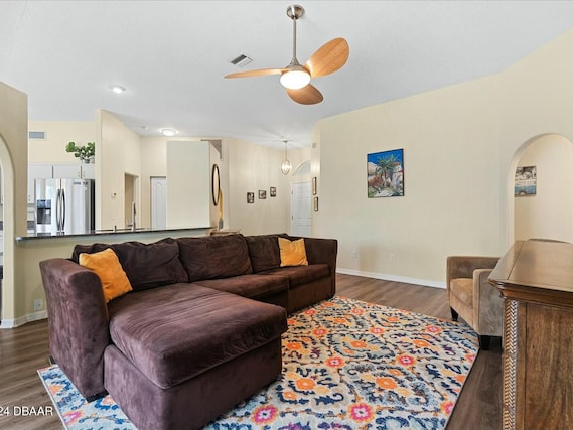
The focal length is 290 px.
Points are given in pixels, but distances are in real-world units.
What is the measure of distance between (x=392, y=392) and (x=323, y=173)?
13.9 feet

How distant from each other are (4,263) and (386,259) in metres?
4.78

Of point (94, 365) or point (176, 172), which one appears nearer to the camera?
point (94, 365)

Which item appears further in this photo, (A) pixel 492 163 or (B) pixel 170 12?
(A) pixel 492 163

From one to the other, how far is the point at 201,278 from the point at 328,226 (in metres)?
3.09

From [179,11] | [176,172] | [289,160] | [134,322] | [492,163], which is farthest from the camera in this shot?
[289,160]

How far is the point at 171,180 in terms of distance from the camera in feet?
16.7

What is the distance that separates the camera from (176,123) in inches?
227

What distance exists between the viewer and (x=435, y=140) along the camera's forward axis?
4.15 m

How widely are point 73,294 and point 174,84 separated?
125 inches

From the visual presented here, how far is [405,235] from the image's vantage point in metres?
4.48

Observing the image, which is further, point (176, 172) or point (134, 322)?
point (176, 172)

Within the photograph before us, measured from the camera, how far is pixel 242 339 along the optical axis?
5.38 ft

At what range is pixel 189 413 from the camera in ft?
4.73

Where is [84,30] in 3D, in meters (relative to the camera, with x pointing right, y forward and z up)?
(-1.93, 2.80, 1.76)

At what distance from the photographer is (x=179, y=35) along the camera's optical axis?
2858mm

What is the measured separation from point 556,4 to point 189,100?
4.40 meters

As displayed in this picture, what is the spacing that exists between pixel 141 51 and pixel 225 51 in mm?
903

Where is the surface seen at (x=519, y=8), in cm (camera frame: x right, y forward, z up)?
(203, 244, 180)

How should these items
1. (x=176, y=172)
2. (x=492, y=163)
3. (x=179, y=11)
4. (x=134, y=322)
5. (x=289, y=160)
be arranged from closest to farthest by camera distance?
(x=134, y=322), (x=179, y=11), (x=492, y=163), (x=176, y=172), (x=289, y=160)

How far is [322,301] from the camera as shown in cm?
355

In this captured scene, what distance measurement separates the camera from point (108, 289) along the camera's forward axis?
2.14 meters

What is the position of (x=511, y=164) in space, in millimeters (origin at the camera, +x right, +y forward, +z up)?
(2793, 3475, 626)
